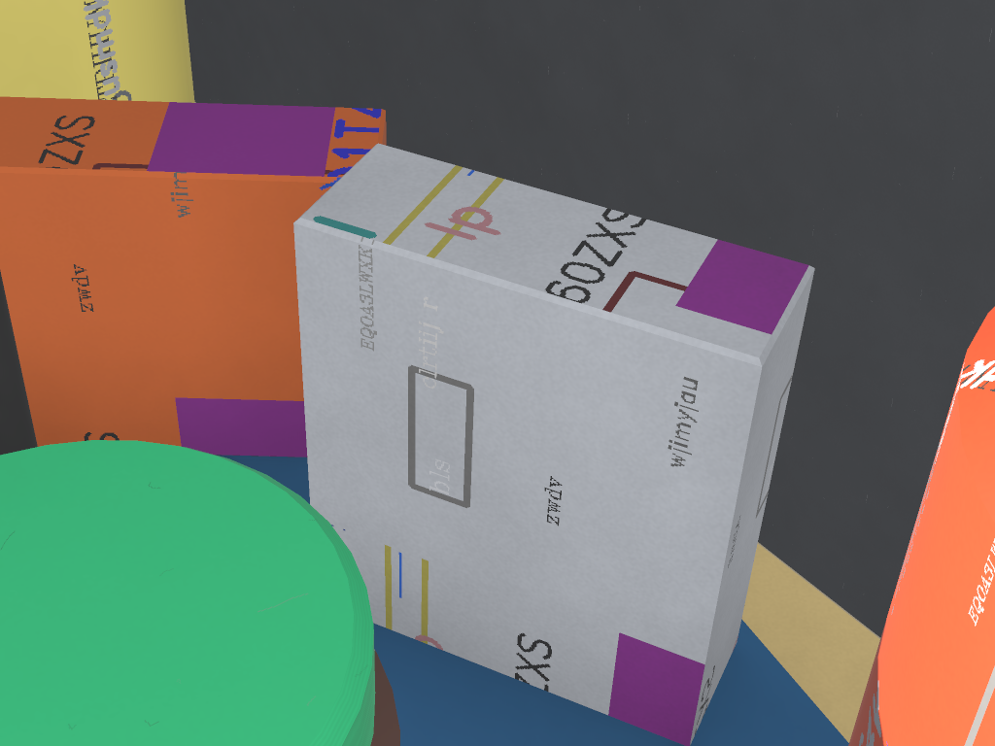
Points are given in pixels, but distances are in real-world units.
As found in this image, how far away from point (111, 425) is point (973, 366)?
0.671 feet

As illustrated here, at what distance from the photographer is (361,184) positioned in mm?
243

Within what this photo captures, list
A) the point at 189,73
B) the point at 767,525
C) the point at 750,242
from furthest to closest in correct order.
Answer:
1. the point at 767,525
2. the point at 750,242
3. the point at 189,73

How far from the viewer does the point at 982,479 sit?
14.5 cm

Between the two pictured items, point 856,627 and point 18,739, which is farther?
point 856,627

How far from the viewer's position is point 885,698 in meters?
0.174

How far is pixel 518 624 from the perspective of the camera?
268 millimetres

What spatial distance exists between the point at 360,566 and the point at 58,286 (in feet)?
0.264

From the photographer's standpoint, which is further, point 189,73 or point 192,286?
point 189,73

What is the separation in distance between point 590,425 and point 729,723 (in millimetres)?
73

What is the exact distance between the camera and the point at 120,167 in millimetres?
277

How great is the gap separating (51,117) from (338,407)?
88 millimetres

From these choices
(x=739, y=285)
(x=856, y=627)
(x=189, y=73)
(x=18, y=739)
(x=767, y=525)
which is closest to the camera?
(x=18, y=739)

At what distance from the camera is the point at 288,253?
0.943 ft

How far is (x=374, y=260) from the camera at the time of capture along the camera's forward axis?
0.232 m

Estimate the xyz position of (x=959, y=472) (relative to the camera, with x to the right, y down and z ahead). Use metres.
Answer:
(0.046, 0.010, 0.150)

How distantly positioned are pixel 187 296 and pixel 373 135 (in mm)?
48

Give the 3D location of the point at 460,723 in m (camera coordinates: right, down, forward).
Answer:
(-0.007, 0.062, 0.270)

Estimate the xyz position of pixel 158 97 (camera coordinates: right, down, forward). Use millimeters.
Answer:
(-80, -65, 358)

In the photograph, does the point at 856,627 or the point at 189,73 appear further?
the point at 189,73

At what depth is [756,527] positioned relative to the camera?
26.1 centimetres

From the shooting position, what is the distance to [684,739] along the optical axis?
0.874ft
